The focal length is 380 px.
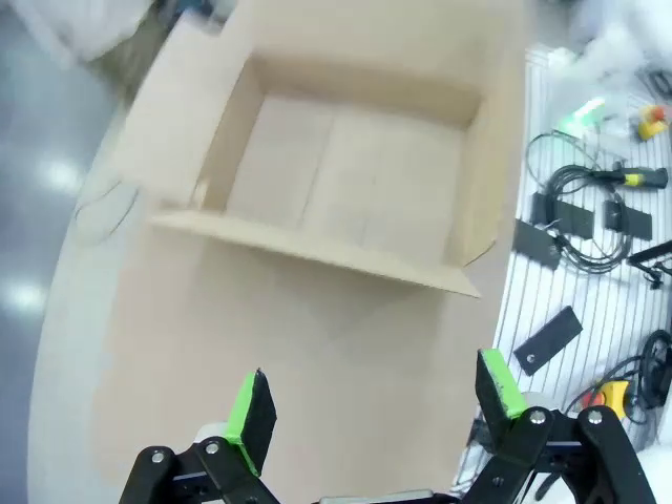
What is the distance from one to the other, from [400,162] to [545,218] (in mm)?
343

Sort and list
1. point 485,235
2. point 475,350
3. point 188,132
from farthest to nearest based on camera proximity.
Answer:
point 475,350 → point 188,132 → point 485,235

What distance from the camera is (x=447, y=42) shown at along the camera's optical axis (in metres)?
0.461

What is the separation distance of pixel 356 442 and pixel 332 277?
0.792 feet

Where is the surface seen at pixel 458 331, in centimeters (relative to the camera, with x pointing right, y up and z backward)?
(17.8, -10.7, -52.0)

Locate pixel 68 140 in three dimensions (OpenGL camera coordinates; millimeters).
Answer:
(-1421, 625, -1620)

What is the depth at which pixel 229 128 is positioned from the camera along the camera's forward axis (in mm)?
518

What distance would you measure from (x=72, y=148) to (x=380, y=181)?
1.832m

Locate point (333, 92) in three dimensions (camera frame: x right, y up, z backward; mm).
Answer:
(-2, 264, -576)

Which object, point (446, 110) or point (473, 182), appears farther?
point (446, 110)

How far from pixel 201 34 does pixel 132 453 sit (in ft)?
2.129

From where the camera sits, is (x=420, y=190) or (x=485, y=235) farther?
(x=420, y=190)

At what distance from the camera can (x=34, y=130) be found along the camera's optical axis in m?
1.664

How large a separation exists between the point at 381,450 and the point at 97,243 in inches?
59.49

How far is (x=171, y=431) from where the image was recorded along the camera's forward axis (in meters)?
0.512

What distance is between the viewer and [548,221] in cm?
67.4

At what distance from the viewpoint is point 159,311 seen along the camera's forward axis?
55.0cm

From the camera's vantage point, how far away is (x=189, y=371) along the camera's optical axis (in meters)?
0.530

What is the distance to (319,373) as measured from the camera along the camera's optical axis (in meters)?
0.520

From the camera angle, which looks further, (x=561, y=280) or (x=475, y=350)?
(x=561, y=280)

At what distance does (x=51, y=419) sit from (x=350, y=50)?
191.6 cm

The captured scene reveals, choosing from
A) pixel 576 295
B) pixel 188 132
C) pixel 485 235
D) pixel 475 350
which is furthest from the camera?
pixel 576 295

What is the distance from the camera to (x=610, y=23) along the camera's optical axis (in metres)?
0.489
